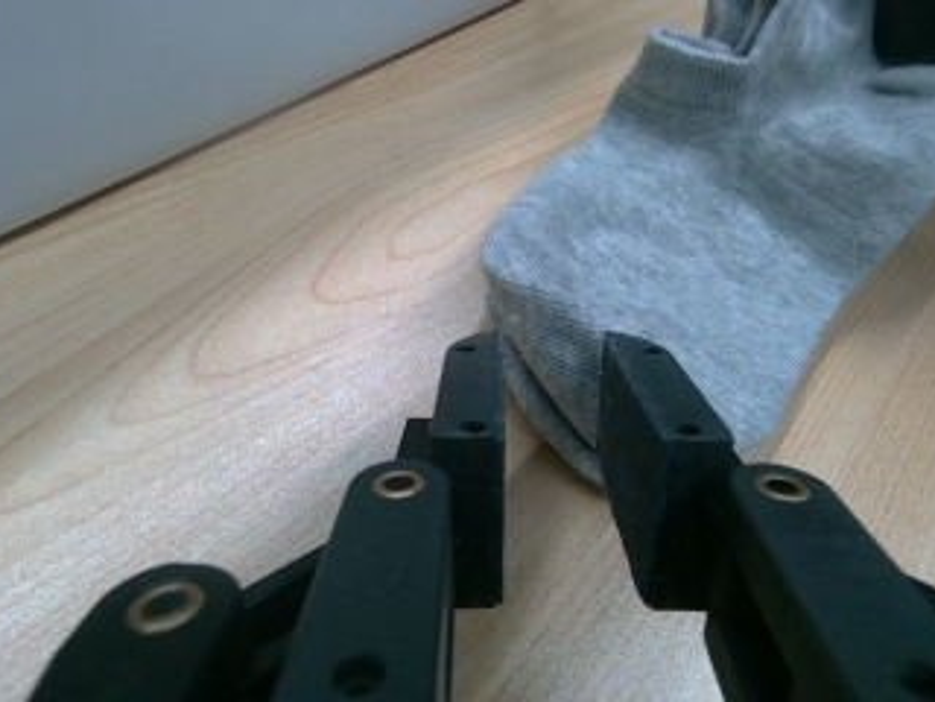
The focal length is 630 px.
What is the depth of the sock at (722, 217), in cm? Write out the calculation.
True size ≈ 7.2 cm
Opposite edges: (598, 130), (842, 301)
Size in pixels = √((842 − 598)² + (301 − 130)²) = 298 px
Distance = focal length × true size / size in pixels = 630 × 7.2 / 298 = 15.2 cm
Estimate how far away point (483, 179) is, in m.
0.171
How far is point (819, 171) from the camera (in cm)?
15.1
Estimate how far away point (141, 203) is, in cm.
14.1
